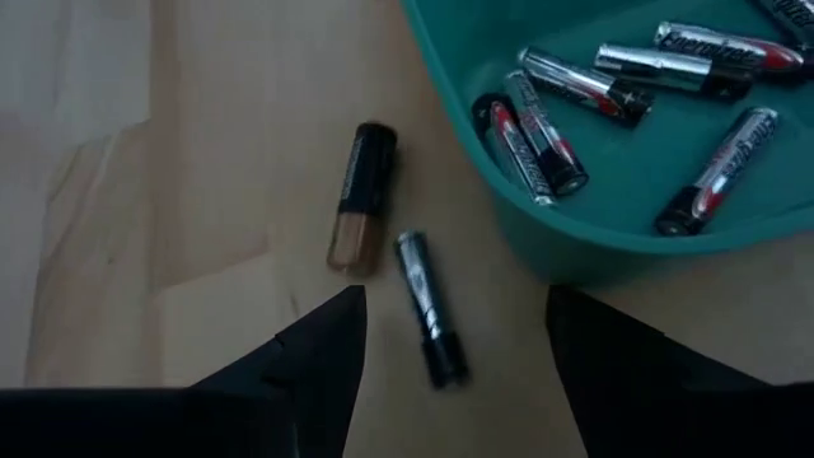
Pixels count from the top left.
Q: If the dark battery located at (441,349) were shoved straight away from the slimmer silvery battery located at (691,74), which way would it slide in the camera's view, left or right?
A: Left
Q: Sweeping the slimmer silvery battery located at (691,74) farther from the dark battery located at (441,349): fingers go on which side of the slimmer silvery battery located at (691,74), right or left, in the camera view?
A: Left
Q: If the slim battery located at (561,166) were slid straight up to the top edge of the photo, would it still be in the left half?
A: No
